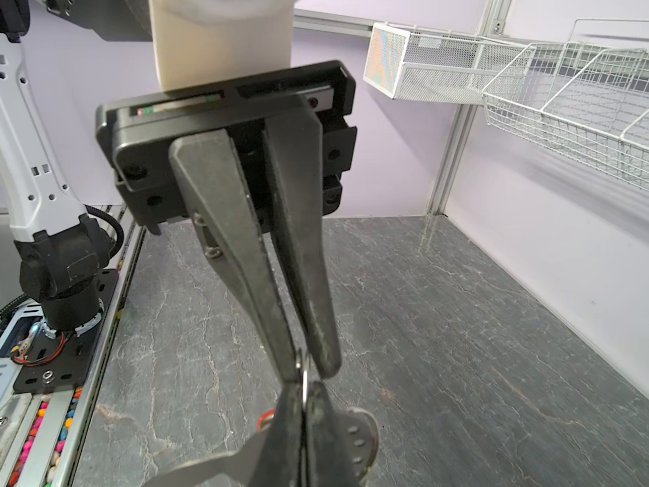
As far as I can tell, the spot at (258, 14) is 8.6 centimeters from the camera.
The actual distance between the spot at (258, 14) and the spot at (321, 15) is close to 62.2 centimeters.
Measured in 3D, the distance from the spot at (80, 442) to the spot at (348, 378) is 30.6 centimeters.
The camera is separated from the spot at (396, 232) by 78.9 centimeters.
The spot at (401, 202) lies at roughly 90.2 centimeters from the camera.
Comparing how far the spot at (321, 15) and the spot at (348, 378) are from the camera, the nearer is the spot at (348, 378).
The direct distance between the spot at (401, 202) and the spot at (165, 278) works out to 60.4 centimeters.
The camera is separated from the spot at (80, 442) by 35.9 centimeters.
